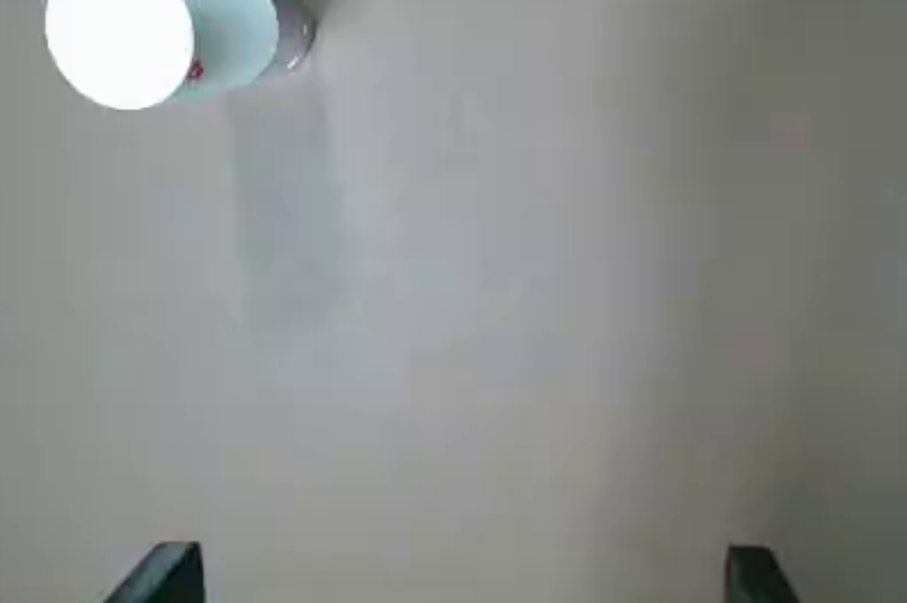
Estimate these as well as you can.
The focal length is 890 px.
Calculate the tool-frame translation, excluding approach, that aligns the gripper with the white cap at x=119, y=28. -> left: 150 millimeters and up: 120 millimeters
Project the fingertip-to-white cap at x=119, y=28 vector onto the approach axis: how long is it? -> 202 millimeters
